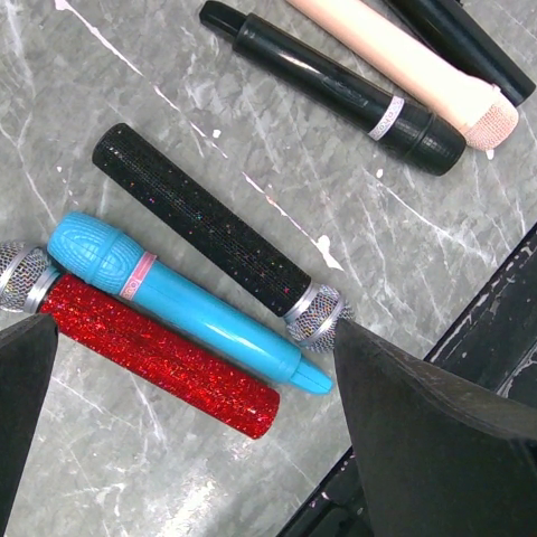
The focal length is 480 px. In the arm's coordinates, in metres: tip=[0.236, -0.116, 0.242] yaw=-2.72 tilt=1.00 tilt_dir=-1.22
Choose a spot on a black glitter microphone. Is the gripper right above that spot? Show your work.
Black glitter microphone: at (302, 301)
Spot straight below the gripper: (173, 326)
Error right in the image ≈ 0.092 m
Error up in the image ≈ 0.019 m
Image right, in the arm's axes = (cos(yaw), sin(yaw)) = (cos(-2.72), sin(-2.72)) = (-0.912, -0.409)
Image up, in the arm's axes = (-sin(yaw), cos(yaw)) = (0.409, -0.912)
Move = error right × image right + error up × image up = 0.092 × (-0.912, -0.409) + 0.019 × (0.409, -0.912) = (-0.076, -0.055) m
Target = tip + move = (0.236, -0.116) + (-0.076, -0.055) = (0.160, -0.171) m
Distance to move = √((-0.076)² + (-0.055)²) = 0.094 m
Lined up (within 0.02 m)? 0.094 ≥ 0.02, so no
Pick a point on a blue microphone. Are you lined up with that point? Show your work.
Blue microphone: at (94, 251)
Spot straight below the gripper: (173, 326)
Error right in the image ≈ -0.056 m
Error up in the image ≈ 0.051 m
Image right, in the arm's axes = (cos(yaw), sin(yaw)) = (cos(-2.72), sin(-2.72)) = (-0.912, -0.409)
Image up, in the arm's axes = (-sin(yaw), cos(yaw)) = (0.409, -0.912)
Move = error right × image right + error up × image up = -0.056 × (-0.912, -0.409) + 0.051 × (0.409, -0.912) = (0.072, -0.024) m
Target = tip + move = (0.236, -0.116) + (0.072, -0.024) = (0.308, -0.140) m
Distance to move = √(0.072² + (-0.024)²) = 0.076 m
Lined up (within 0.02 m)? 0.076 ≥ 0.02, so no
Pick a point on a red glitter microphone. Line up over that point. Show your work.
Red glitter microphone: at (25, 285)
Spot straight below the gripper: (173, 326)
Error right in the image ≈ -0.101 m
Error up in the image ≈ 0.026 m
Image right, in the arm's axes = (cos(yaw), sin(yaw)) = (cos(-2.72), sin(-2.72)) = (-0.912, -0.409)
Image up, in the arm's axes = (-sin(yaw), cos(yaw)) = (0.409, -0.912)
Move = error right × image right + error up × image up = -0.101 × (-0.912, -0.409) + 0.026 × (0.409, -0.912) = (0.103, 0.018) m
Target = tip + move = (0.236, -0.116) + (0.103, 0.018) = (0.339, -0.098) m
Distance to move = √(0.103² + 0.018²) = 0.105 m
Already lined up (within 0.02 m)? 0.105 ≥ 0.02, so no
